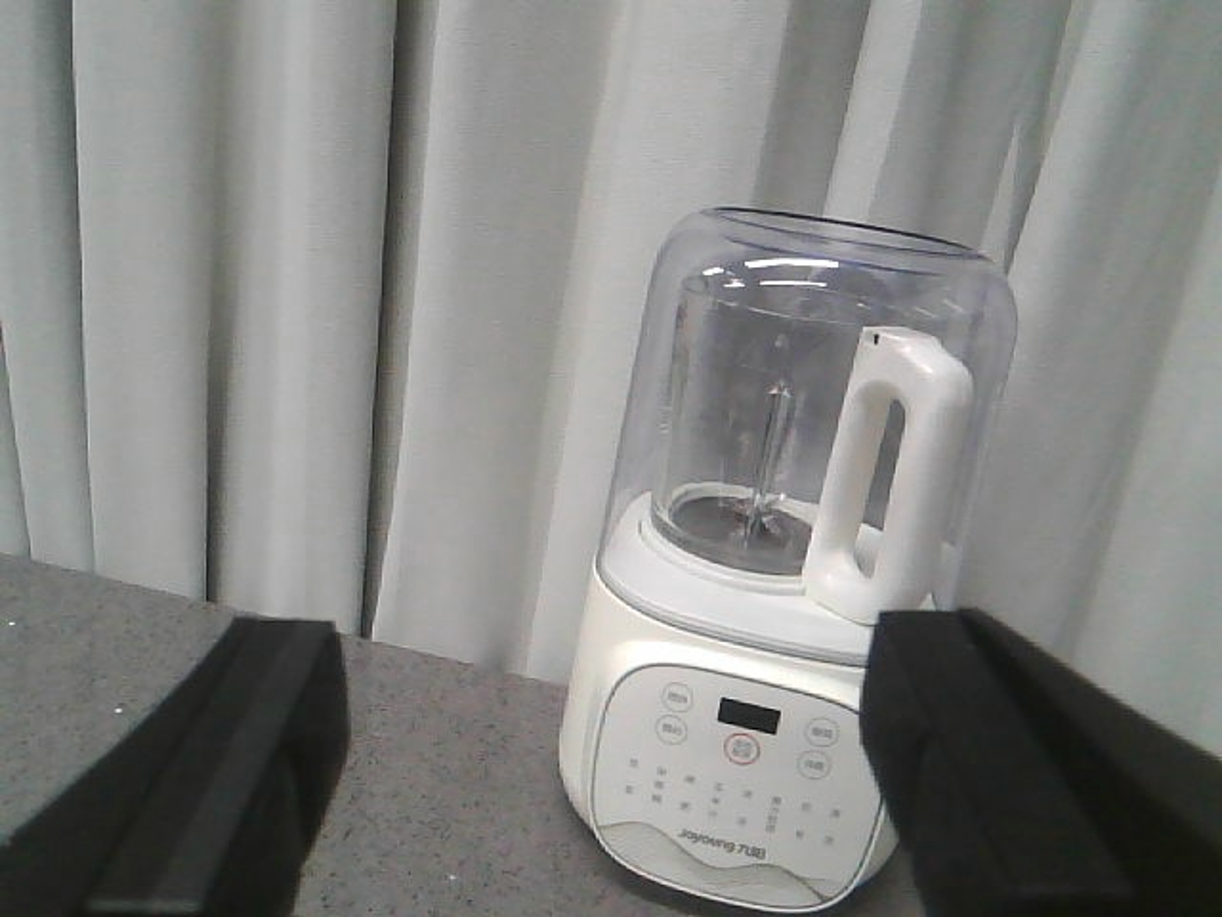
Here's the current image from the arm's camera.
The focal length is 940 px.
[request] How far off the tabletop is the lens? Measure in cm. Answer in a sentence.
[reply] It's 40 cm up.
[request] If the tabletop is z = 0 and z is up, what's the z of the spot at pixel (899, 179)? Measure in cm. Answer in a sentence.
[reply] It's 39 cm up.
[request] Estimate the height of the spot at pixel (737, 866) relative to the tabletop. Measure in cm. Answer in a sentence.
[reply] It's 4 cm up.
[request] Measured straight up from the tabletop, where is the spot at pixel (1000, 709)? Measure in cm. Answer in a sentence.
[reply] Its height is 35 cm.
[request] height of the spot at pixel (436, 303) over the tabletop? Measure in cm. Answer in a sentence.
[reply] It's 27 cm up.
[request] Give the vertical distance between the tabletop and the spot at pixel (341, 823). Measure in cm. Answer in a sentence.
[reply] Its height is 0 cm.
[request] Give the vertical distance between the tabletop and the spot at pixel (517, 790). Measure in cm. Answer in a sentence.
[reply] Its height is 0 cm.
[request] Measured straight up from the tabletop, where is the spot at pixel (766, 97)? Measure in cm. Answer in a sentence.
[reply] It's 42 cm up.
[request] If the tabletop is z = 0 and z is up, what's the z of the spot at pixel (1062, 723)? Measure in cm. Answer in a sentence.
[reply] It's 35 cm up.
